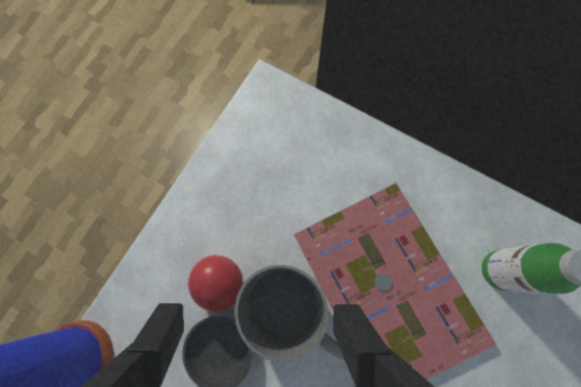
how far is the ball off the gripper centerline, left or right?
Answer:
left 0.047 m
how far forward along the gripper's axis is the ball relative to the finger tips
Answer:
0.266 m
How far must the arm move sideways so the gripper is aligned with the bottle?
Answer:
right 0.265 m
Give the along-axis distance from the fingertip plane to the bottle.
Answer:
0.212 m
